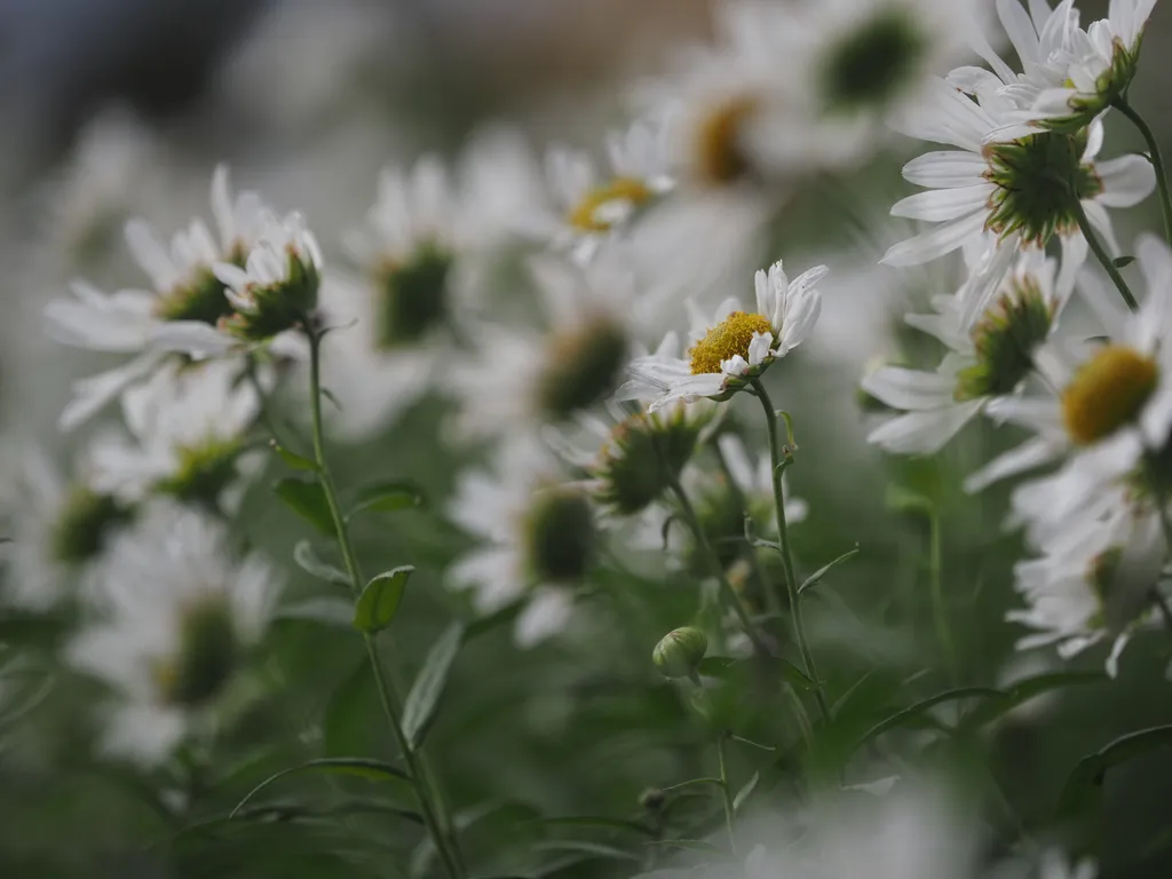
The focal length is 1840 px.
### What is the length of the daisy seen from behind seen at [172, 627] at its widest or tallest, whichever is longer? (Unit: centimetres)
6.8 cm.

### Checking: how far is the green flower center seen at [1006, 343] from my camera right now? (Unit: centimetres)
The camera is 36.9 cm from the green flower center seen at [1006, 343].

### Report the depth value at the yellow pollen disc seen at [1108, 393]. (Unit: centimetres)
Maybe 32.4 cm.

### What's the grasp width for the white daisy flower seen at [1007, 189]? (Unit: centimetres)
About 5.2 cm across.

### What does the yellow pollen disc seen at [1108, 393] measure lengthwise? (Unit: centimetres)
Maybe 1.9 cm.

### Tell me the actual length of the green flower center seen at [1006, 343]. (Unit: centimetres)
My estimate is 2.6 cm.

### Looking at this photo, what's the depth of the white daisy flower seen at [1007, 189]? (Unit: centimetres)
Approximately 35.8 cm.

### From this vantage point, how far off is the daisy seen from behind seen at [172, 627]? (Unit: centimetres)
The daisy seen from behind seen at [172, 627] sits about 49.4 cm away.

